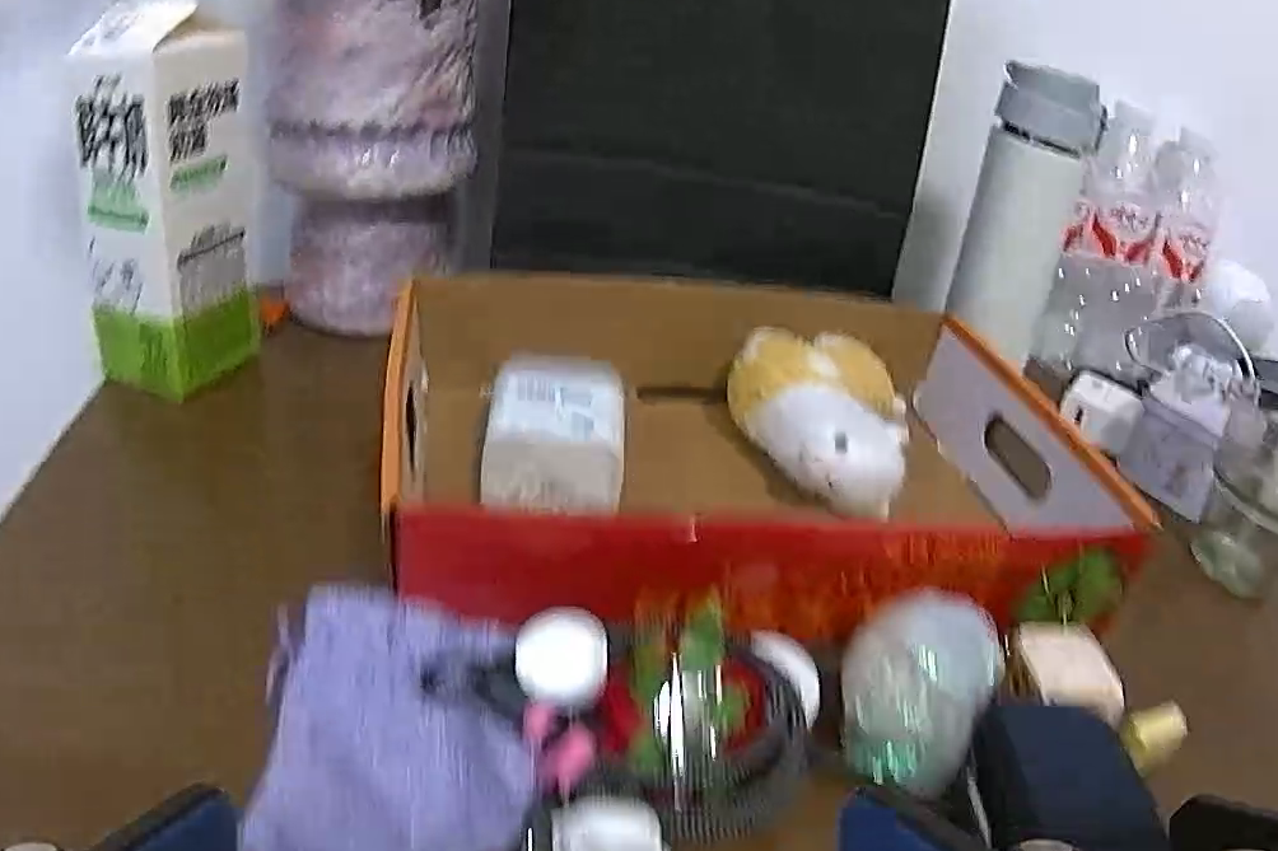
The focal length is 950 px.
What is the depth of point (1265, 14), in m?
0.488
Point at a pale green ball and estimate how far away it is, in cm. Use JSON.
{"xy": [917, 683], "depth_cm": 30.0}
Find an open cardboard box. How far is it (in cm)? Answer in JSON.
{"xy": [755, 541], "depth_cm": 33.3}
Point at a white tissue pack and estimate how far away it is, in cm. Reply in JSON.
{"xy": [554, 433], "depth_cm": 41.8}
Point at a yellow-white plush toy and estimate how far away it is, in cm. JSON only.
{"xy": [825, 420], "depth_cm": 44.4}
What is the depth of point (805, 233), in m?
0.534
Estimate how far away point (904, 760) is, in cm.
31.2
